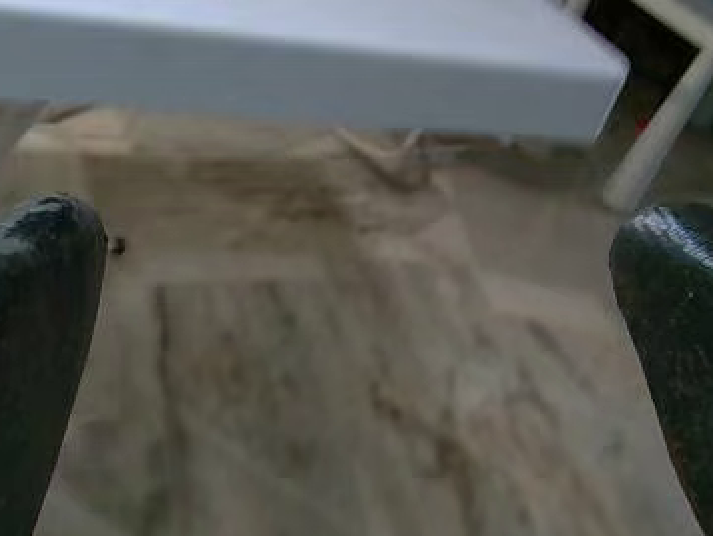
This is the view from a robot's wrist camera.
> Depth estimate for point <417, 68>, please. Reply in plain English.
Point <417, 68> sits 39.0 cm from the camera.
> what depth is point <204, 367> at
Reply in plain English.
Along the camera's viewing axis, point <204, 367> is 114.0 cm out.
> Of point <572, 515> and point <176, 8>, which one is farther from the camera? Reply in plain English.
Checking point <176, 8> against point <572, 515>, the farther from the camera turns out to be point <572, 515>.
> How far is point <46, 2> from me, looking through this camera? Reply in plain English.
The z-distance from the camera to point <46, 2> is 31.4 cm.
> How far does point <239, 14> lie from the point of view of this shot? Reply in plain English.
Point <239, 14> is at a depth of 36.4 cm.
